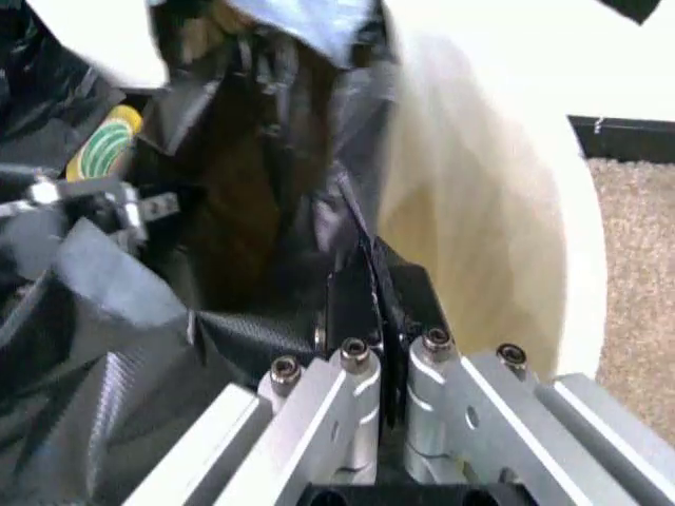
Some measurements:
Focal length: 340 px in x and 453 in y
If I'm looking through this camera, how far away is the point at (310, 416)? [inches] Estimated at 3 in.
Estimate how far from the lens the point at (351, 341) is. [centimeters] Looks like 9 cm.
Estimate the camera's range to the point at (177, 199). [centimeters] Roughly 22 cm.
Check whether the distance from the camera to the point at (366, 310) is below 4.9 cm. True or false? false
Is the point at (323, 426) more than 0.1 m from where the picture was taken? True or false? false
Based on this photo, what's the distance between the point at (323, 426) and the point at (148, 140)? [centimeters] I'd say 19 cm.
